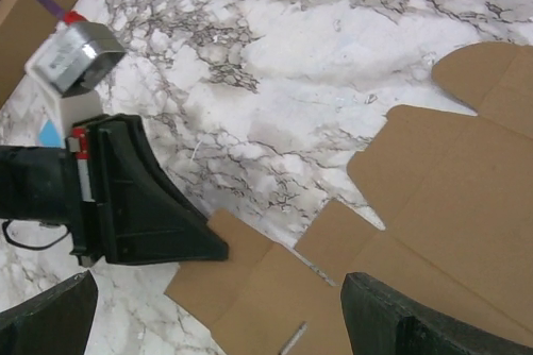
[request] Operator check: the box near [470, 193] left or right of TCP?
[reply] right
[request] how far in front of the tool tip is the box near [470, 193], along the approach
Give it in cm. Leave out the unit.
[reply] 9.2
